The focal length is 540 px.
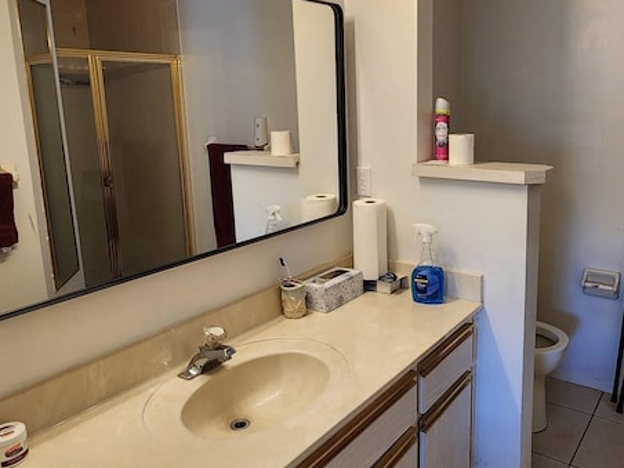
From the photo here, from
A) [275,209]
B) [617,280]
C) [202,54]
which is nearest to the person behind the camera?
[202,54]

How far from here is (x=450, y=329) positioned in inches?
63.9

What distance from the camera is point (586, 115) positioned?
8.08ft

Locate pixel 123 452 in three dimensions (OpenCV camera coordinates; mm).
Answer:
(-374, 434, 1131)

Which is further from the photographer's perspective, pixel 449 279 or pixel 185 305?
pixel 449 279

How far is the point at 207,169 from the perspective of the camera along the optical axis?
155cm

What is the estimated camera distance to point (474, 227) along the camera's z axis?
5.87 feet

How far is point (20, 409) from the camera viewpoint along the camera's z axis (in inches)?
46.4

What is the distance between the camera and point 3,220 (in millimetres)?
1124

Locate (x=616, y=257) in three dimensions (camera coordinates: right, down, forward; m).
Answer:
(1.46, 0.11, 2.51)

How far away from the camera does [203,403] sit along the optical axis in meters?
1.38

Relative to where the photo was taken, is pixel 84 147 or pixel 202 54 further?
pixel 202 54

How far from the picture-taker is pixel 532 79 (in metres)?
2.59

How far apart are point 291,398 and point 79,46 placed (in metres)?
1.03

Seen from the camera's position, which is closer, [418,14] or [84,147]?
[84,147]

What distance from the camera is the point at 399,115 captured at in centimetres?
188

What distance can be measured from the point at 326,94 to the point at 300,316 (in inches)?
30.5

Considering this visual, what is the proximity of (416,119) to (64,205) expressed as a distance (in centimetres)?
116

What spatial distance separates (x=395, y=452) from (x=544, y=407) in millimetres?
1346

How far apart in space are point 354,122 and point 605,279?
152 cm

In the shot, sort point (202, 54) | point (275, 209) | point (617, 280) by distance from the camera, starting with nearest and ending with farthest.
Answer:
point (202, 54) → point (275, 209) → point (617, 280)

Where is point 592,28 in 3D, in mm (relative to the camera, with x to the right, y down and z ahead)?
(1299, -950, 2365)

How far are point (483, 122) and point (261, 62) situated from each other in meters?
1.55
